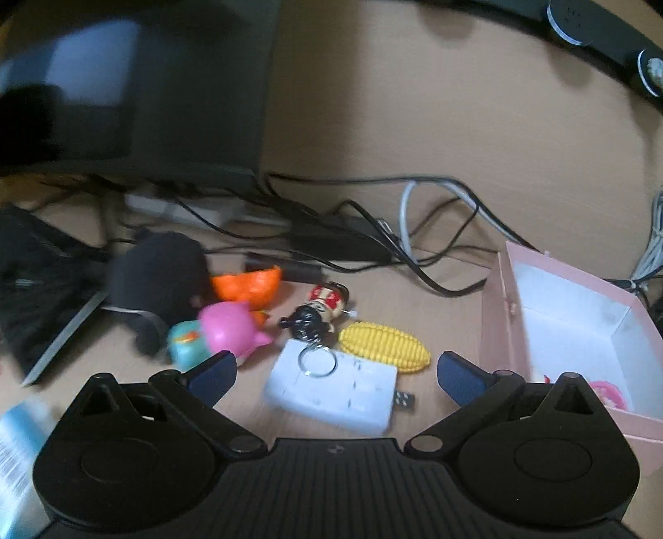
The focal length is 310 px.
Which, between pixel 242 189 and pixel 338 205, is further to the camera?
pixel 338 205

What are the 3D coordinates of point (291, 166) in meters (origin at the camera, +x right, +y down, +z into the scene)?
(-0.055, -0.139, 0.353)

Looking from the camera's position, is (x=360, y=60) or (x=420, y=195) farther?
(x=420, y=195)

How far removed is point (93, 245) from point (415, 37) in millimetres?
437

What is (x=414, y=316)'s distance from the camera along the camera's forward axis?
0.269 m

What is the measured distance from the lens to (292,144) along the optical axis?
33.9 centimetres

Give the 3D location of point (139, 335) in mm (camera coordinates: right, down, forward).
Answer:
(-125, 34, 166)

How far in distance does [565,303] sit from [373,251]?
0.223 metres

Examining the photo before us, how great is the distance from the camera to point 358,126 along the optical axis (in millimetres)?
312

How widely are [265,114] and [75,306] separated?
20.5 centimetres

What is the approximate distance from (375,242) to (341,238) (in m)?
0.035

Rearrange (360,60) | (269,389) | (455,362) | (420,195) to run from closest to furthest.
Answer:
(455,362) < (269,389) < (360,60) < (420,195)

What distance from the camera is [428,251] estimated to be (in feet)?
1.202

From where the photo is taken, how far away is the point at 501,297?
239mm

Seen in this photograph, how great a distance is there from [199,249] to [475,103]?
301mm

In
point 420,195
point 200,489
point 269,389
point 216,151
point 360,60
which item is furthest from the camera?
point 420,195

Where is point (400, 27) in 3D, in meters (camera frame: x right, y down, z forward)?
(0.067, -0.268, 0.241)

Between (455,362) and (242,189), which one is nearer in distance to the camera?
(455,362)

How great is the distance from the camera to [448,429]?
0.201 ft

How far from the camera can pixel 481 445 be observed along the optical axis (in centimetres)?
5.2

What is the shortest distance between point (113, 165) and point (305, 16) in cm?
26.7

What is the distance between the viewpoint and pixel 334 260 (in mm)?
322

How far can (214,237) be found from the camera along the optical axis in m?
0.331
